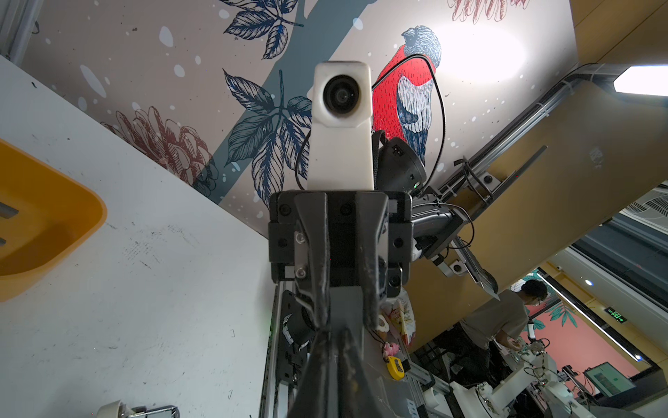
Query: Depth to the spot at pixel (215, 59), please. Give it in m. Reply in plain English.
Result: Roughly 0.529 m from the viewpoint.
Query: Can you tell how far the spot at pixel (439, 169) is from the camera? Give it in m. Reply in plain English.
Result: That's 0.737 m.
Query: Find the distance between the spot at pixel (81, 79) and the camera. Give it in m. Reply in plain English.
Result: Maybe 0.533 m.
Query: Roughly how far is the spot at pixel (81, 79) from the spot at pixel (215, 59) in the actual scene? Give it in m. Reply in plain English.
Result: Around 0.310 m.
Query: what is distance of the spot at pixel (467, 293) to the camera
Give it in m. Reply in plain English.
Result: I'd say 1.115 m.
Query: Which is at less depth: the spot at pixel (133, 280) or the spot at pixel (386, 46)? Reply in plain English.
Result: It looks like the spot at pixel (133, 280) is nearer.
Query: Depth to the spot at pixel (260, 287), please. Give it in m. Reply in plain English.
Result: Looks like 0.552 m.
